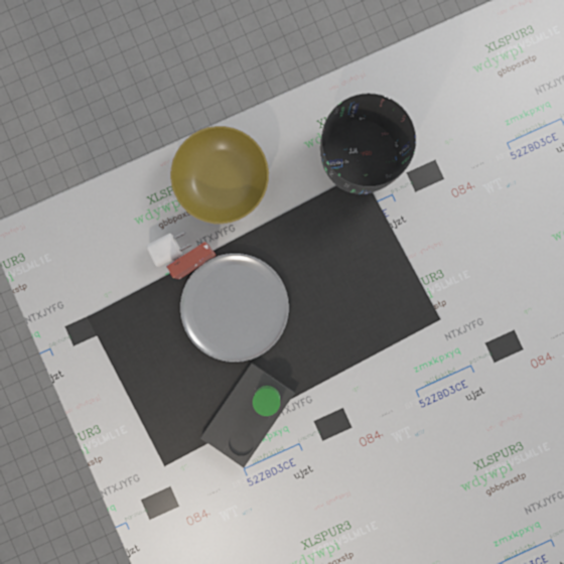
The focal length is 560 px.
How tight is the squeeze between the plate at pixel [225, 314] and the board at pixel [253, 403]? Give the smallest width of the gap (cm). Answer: around 0.6 cm
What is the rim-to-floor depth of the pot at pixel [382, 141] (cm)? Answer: around 8.2 cm
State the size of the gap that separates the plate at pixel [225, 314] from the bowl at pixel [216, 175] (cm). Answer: around 4.6 cm
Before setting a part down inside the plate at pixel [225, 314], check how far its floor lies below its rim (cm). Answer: around 0.8 cm
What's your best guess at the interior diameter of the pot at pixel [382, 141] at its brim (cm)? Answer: around 12.0 cm
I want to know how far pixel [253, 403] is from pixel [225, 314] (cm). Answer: around 13.1 cm
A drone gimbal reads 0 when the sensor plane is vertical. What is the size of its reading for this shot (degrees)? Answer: around 88°
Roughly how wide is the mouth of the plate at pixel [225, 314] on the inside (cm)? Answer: around 14.9 cm
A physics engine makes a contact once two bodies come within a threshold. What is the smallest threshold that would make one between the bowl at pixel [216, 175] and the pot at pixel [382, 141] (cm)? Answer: around 7.2 cm
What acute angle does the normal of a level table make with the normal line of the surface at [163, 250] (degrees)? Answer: around 1°
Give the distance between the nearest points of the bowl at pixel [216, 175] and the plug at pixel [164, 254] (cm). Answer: around 3.1 cm
